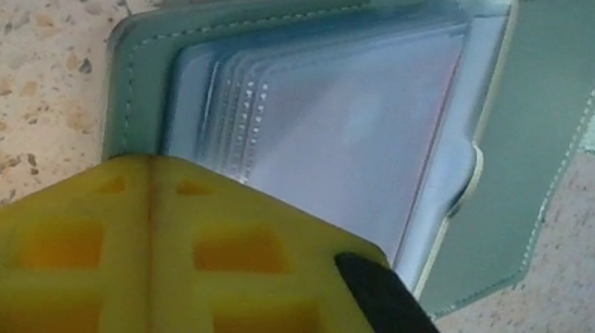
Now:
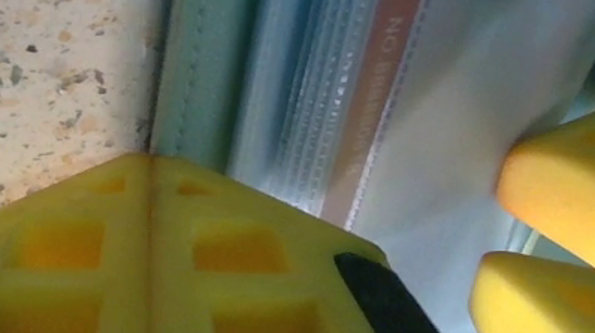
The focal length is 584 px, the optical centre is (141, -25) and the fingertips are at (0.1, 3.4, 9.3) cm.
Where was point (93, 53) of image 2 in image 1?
[27, 139]
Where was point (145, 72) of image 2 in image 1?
[75, 153]
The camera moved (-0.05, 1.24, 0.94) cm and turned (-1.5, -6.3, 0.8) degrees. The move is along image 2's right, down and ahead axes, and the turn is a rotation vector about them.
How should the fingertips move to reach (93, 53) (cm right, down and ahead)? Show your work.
Match in image 1: (27, 139)
Lens distortion: small
With the camera's turn undone = (27, 139) rotated by (1.5, 6.3, -0.8) degrees = (95, 121)
Shift in y = 121 - 53 = 68 px
Pixels from centre = 121 - (-25) = 146 px
Depth = (focal length · move down - pixels from centre · move ahead) / shift = (584 · 1.24 - 146 · 0.94) / 68 = (724.16 - 137.24) / 68 = 586.92 / 68 = 8.6 cm
Right of the camera = (x - centre x) · depth / focal length = (93 - 141) · 8.6 / 584 = -0.7 cm
Down from the camera = (y - centre y) · depth / focal length = (53 - (-25)) · 8.6 / 584 = 1.1 cm
From the fingertips = (right, down, depth) - fingertips = (-0.7, 1.1, 8.6) - (0.1, 3.4, 9.3) = (-0.8, -2.3, -0.7) cm
Would closing now pinch that exact spot? no
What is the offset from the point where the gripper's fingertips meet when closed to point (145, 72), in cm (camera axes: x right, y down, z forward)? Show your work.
Match in image 1: (75, 153)
Lens distortion: small
With the camera's turn undone = (75, 153) rotated by (1.5, 6.3, -0.8) degrees = (142, 136)
Shift in y = 136 - 72 = 64 px
Pixels from centre = 136 - (-25) = 161 px
Depth = (focal length · move down - pixels from centre · move ahead) / shift = (584 · 1.24 - 161 · 0.94) / 64 = (724.16 - 151.34) / 64 = 572.82 / 64 = 9.0 cm
Right of the camera = (x - centre x) · depth / focal length = (145 - 141) · 9.0 / 584 = 0.1 cm
Down from the camera = (y - centre y) · depth / focal length = (72 - (-25)) · 9.0 / 584 = 1.5 cm
From the fingertips = (right, down, depth) - fingertips = (0.1, 1.5, 9.0) - (0.1, 3.4, 9.3) = (0.0, -1.9, -0.3) cm
Would closing now pinch that exact spot? no
